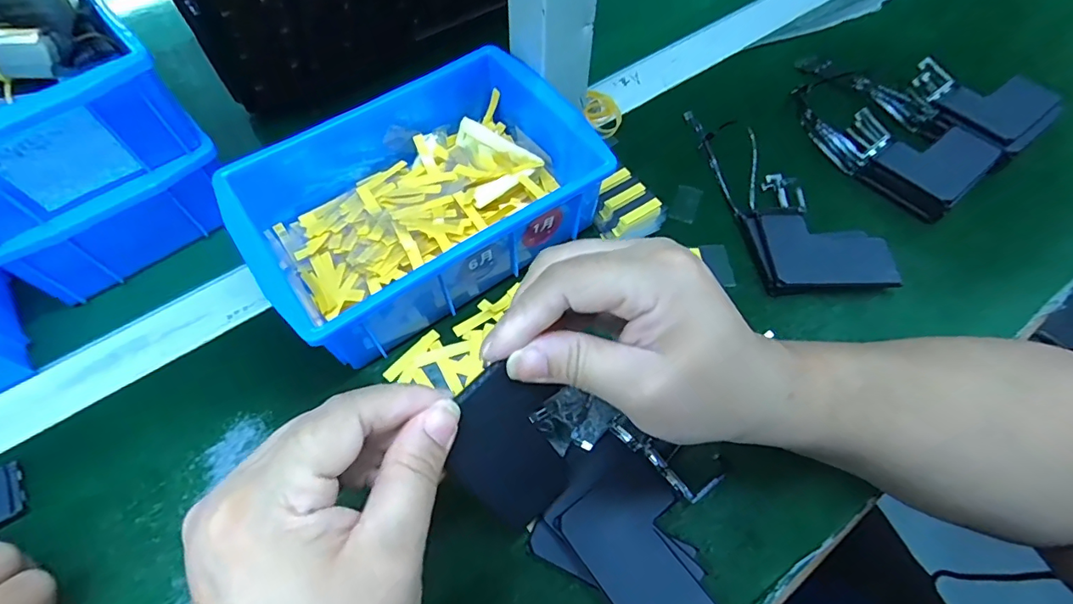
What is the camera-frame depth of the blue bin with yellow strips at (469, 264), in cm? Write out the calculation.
Edges: (258, 287), (574, 106)
Actual span across the line of sight ≈ 22.9 cm
Span in the image = √((574 - 258)² + (287 - 106)²) = 364 px
Focal length ≈ 500 px
Distance = focal length · actual span / span in the image = 500 · 22.9 / 364 = 31.5 cm
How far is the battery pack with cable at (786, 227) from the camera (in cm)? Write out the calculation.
Edges: (685, 113), (895, 287)
Actual span across the line of sight ≈ 19.1 cm
Span in the image = √((895 - 685)² + (287 - 113)²) = 273 px
Distance = focal length · actual span / span in the image = 500 · 19.1 / 273 = 35.0 cm
